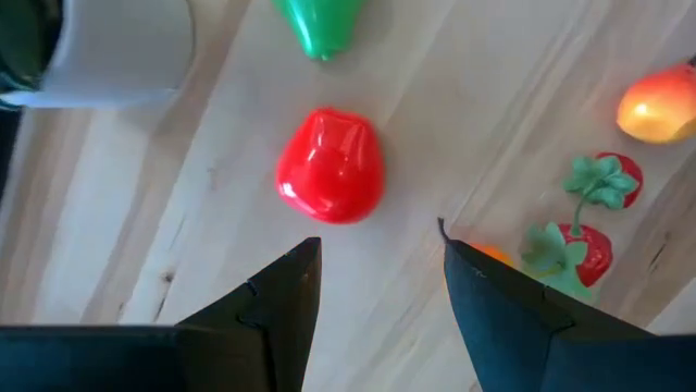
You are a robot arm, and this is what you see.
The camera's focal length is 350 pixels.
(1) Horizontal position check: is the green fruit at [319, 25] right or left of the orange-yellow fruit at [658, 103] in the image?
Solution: left
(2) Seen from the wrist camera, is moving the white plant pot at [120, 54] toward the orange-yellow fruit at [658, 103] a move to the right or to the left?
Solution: right
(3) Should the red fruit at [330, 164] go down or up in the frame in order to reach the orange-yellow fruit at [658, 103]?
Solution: up
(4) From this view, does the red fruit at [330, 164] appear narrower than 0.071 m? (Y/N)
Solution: Y
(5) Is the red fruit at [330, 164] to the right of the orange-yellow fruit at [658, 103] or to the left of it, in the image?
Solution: left
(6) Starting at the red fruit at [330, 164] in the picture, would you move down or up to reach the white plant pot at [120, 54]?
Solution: up
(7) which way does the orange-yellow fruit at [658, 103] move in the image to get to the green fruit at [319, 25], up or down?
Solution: up
